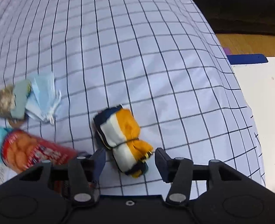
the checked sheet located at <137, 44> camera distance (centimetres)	26.5
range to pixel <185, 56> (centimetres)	25.7
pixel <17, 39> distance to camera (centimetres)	29.1
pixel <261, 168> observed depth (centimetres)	21.4
